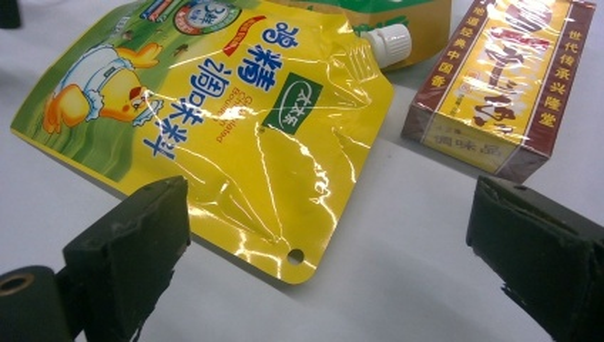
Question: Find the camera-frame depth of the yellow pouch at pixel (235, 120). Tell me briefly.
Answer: That's 155 mm.

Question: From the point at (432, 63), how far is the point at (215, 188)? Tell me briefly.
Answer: Close to 145 mm.

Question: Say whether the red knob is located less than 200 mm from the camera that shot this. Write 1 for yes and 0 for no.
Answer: The camera can't see the red knob from here.

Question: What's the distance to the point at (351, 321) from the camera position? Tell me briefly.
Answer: The camera is 118 mm from the point at (351, 321).

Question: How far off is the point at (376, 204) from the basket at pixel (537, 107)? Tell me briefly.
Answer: I can't tell, because I don't see any basket.

